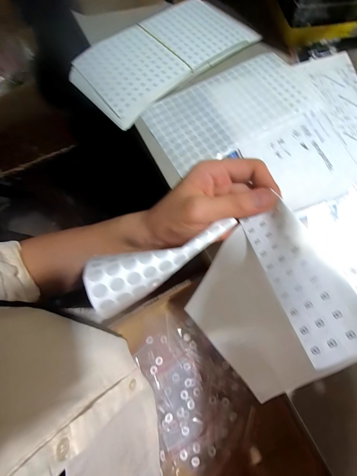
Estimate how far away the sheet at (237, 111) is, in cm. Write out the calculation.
Edge pixels: (158, 145), (298, 65)
Actual span ≈ 22.1 cm
Span in pixels = √((298 - 158)² + (145 - 65)²) = 161 px
Focal length ≈ 240 px
Depth = focal length · actual span / span in pixels = 240 · 22.1 / 161 = 32.9 cm
